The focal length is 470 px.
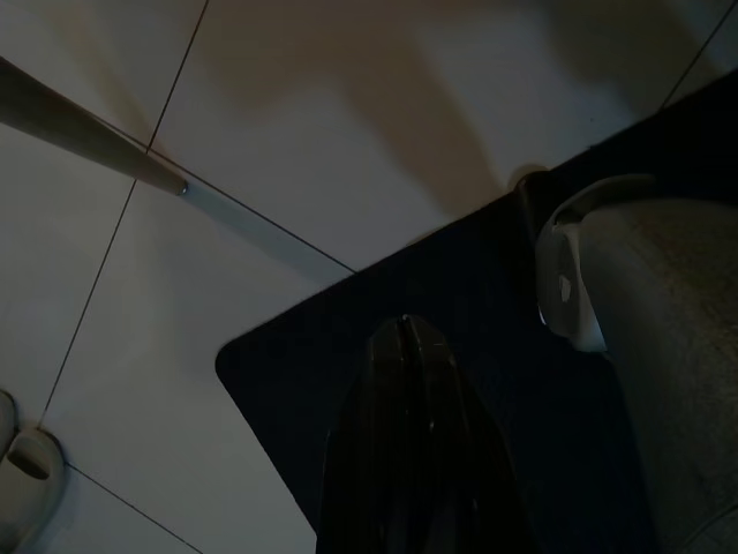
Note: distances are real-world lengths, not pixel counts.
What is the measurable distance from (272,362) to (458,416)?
24.38 inches

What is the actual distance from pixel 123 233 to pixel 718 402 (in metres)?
0.714

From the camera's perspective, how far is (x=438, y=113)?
0.574 metres

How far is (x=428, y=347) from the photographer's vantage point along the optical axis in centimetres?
8.7

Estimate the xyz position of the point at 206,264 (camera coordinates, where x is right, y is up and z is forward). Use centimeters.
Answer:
(-23.2, 1.6, 65.9)

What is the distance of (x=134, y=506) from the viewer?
0.769 m

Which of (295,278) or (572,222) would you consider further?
(295,278)

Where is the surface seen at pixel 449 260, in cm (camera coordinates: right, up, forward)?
(9.7, 2.0, 60.3)

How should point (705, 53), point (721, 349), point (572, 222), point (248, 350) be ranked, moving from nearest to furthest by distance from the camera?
point (721, 349), point (572, 222), point (705, 53), point (248, 350)

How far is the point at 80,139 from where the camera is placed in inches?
15.24

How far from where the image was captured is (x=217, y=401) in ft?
2.283

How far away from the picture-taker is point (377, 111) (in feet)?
1.918

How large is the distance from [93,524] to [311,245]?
0.620 m

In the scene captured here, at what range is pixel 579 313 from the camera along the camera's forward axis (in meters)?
0.278

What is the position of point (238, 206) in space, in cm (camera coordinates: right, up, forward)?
(-18.2, 9.5, 63.5)

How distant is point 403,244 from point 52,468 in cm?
68.7

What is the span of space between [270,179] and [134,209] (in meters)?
0.206

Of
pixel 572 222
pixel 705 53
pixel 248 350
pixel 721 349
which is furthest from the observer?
pixel 248 350

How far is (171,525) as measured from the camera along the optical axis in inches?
30.00

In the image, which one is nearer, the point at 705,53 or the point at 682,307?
the point at 682,307

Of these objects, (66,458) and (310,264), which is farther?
(66,458)

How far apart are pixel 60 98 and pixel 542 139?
0.487m

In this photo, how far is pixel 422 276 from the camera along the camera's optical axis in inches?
24.11
